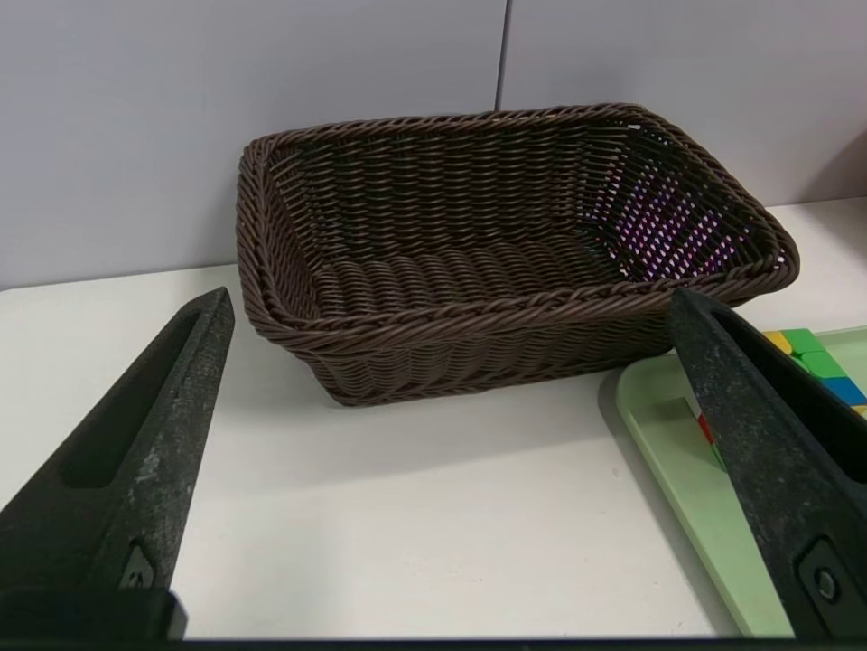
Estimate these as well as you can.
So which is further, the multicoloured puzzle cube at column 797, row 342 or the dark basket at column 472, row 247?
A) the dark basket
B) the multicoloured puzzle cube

A)

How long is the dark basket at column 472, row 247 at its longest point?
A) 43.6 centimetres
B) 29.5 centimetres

B)

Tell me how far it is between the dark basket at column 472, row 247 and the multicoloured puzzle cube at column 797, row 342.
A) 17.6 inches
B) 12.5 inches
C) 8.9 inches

C)

